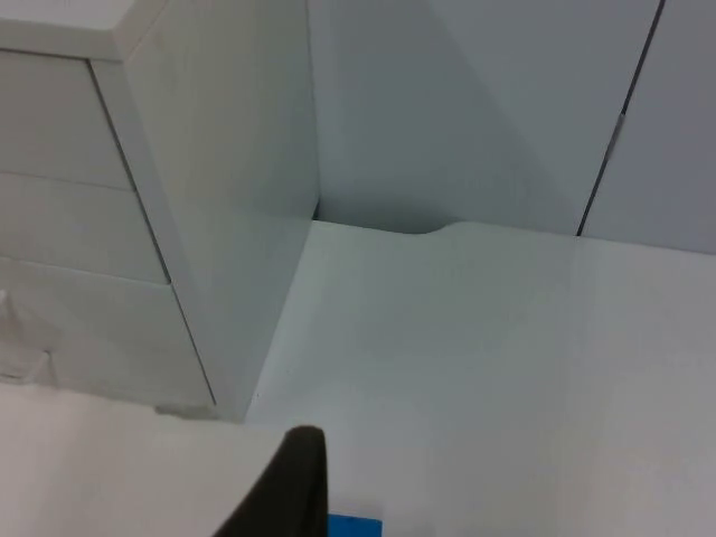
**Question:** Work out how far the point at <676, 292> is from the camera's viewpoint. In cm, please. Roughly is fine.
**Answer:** 63 centimetres.

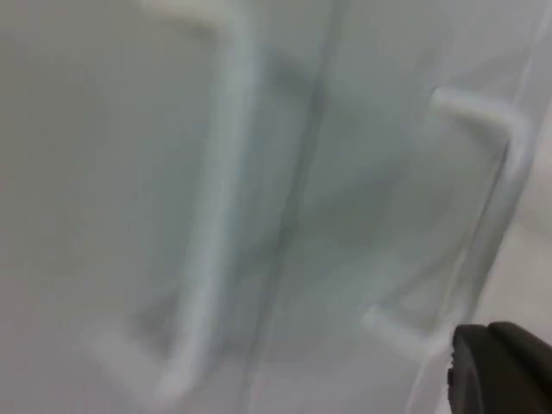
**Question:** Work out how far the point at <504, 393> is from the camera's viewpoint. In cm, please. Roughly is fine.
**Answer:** 9 centimetres.

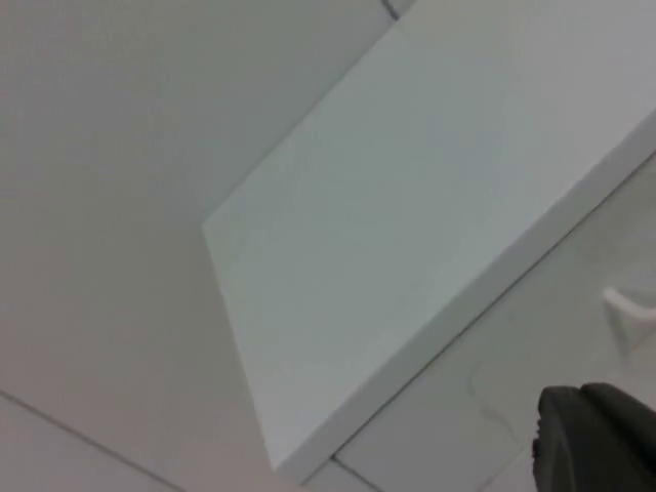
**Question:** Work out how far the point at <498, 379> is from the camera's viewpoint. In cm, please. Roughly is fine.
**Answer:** 26 centimetres.

